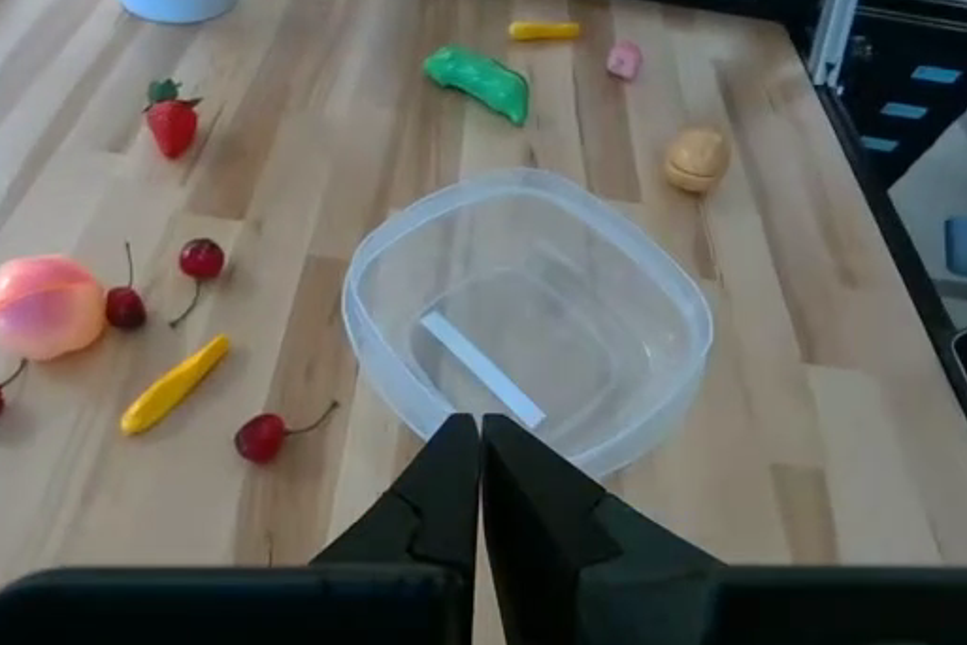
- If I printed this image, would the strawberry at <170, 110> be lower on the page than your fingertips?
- No.
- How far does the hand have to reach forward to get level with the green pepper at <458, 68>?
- 418 mm.
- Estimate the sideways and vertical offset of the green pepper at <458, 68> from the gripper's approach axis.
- 9 mm to the right and 92 mm up.
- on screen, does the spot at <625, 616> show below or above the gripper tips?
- Below.
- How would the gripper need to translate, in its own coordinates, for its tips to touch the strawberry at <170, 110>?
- 181 mm to the left, 61 mm up and 324 mm forward.
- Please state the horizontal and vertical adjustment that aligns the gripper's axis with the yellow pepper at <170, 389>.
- 142 mm to the left and 72 mm down.
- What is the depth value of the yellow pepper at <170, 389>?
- 305 mm.
